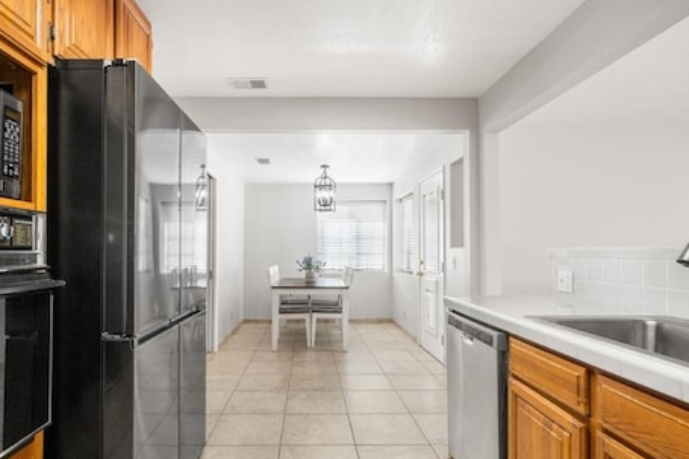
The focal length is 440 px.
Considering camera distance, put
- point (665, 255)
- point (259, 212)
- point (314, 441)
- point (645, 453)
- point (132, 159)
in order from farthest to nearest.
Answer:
point (259, 212)
point (314, 441)
point (665, 255)
point (132, 159)
point (645, 453)

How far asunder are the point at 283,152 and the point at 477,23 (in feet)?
10.1

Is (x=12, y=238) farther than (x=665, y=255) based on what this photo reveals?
No

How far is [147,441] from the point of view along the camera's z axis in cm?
155

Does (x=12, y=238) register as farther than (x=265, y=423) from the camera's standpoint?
No

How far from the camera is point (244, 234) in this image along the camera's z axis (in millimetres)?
7269

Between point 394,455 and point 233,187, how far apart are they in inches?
183

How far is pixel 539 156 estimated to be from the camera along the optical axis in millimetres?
4039

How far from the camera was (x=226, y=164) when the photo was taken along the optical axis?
18.4 ft

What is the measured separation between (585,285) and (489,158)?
1510mm

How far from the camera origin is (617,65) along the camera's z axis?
2.98 m

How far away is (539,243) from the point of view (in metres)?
3.90

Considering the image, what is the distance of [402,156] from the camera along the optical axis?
538 centimetres

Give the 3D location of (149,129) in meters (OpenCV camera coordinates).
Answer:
(-0.72, -0.36, 1.57)

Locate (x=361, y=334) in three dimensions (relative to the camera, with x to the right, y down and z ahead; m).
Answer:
(0.21, 1.50, 6.27)

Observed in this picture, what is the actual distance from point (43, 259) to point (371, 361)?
385 centimetres

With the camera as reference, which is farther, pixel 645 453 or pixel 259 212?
pixel 259 212

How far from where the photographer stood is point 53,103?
4.67ft

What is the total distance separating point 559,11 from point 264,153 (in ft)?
11.6

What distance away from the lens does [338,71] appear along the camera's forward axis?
9.70 ft

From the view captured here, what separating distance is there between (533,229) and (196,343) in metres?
2.99

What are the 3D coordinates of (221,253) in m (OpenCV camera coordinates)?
(-1.54, 0.31, 5.33)

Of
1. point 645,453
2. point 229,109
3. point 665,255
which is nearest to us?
point 645,453
